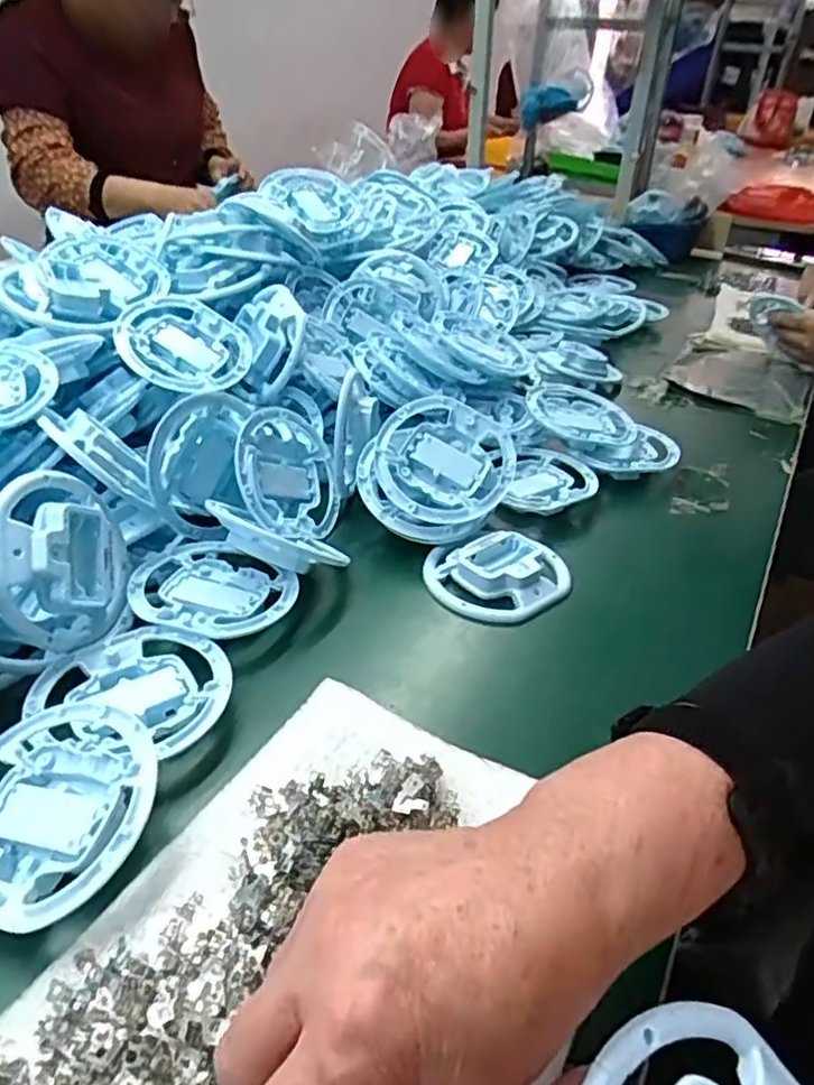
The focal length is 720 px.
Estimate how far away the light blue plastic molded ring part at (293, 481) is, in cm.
54.2
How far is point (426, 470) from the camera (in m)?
0.54
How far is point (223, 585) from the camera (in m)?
0.46
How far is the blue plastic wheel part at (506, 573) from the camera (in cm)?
50.7
